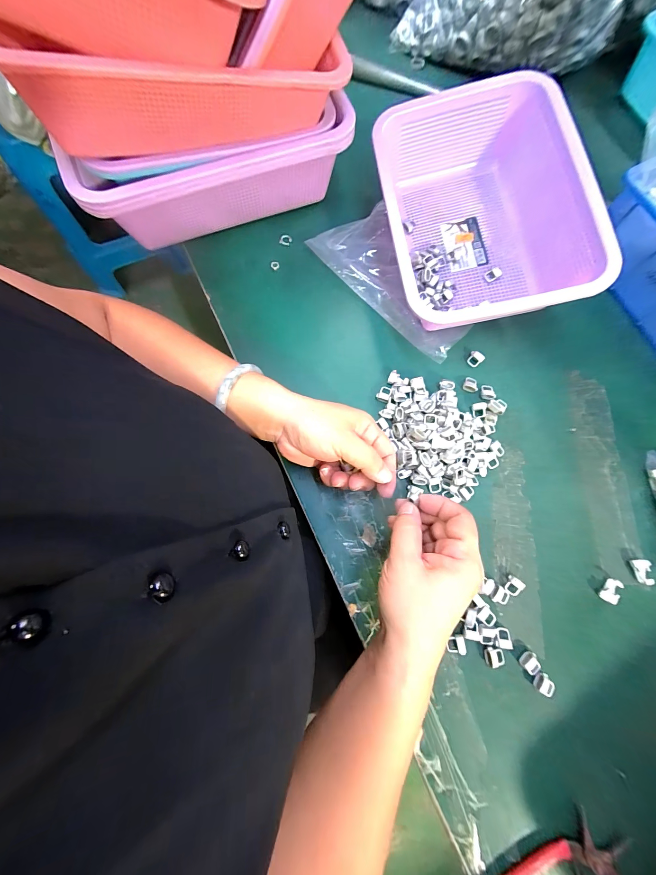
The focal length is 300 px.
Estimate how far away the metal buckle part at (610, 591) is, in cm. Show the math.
Opposite edges: (615, 579), (607, 603)
Actual span ≈ 2.5 cm
Span in pixels = √((615 − 607)² + (603 − 579)²) = 25 px
Distance from the camera = focal length × actual span / span in pixels = 300 × 2.5 / 25 = 30.0 cm
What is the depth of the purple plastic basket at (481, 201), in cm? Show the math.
Opposite edges: (465, 84), (522, 314)
Actual span ≈ 26.9 cm
Span in pixels = √((522 − 465)² + (314 − 84)²) = 237 px
Distance from the camera = focal length × actual span / span in pixels = 300 × 26.9 / 237 = 34.1 cm
